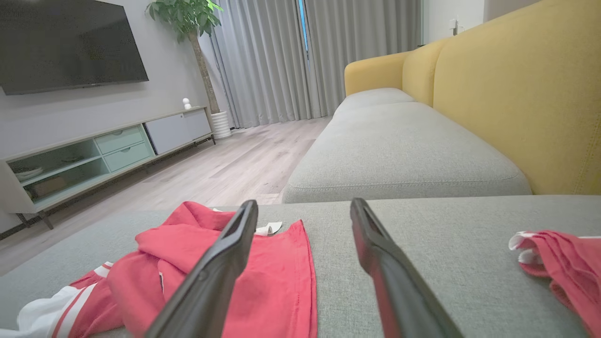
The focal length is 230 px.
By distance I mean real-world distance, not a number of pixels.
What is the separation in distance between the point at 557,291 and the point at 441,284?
8.9 centimetres

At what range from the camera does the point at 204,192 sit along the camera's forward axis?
158.8 cm

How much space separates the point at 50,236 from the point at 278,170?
59.75 inches

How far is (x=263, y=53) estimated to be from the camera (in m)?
3.429

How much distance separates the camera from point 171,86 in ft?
9.195

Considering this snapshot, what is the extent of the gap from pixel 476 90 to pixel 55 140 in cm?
266.5

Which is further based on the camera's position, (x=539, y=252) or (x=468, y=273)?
(x=468, y=273)

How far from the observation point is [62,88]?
1699 mm

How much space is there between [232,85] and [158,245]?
399.1cm

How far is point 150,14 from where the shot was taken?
2.538 metres

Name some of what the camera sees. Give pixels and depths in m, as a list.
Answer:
- yellow backrest (520, 84): 0.524 m

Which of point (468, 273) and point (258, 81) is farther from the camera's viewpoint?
point (258, 81)

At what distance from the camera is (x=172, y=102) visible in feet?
9.247

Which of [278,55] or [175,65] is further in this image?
[278,55]

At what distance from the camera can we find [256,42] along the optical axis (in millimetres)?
3387

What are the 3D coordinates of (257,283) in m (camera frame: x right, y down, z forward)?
(-0.043, 0.093, 0.226)

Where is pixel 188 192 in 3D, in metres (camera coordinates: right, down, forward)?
(-0.801, 0.034, 1.642)

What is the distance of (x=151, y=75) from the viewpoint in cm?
255.9
